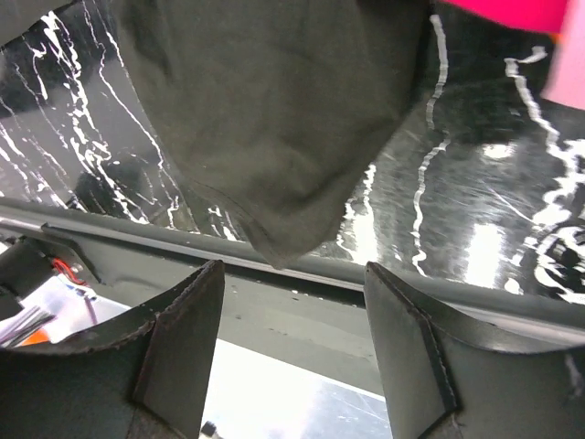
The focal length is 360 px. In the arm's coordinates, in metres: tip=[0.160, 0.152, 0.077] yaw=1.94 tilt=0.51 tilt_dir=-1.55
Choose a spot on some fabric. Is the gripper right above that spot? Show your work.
Fabric: at (272, 100)
Spot straight below the gripper: (339, 202)
Error right in the image ≈ -0.039 m
Error up in the image ≈ 0.045 m
Image right, in the arm's axes = (cos(yaw), sin(yaw)) = (cos(1.94), sin(1.94)) = (-0.361, 0.933)
Image up, in the arm's axes = (-sin(yaw), cos(yaw)) = (-0.933, -0.361)
Move = error right × image right + error up × image up = -0.039 × (-0.361, 0.933) + 0.045 × (-0.933, -0.361) = (-0.028, -0.053) m
Goal = tip + move = (0.160, 0.152) + (-0.028, -0.053) = (0.132, 0.099) m
Distance to move = √((-0.028)² + (-0.053)²) = 0.060 m
Lined up (within 0.02 m)? 0.060 ≥ 0.02, so no
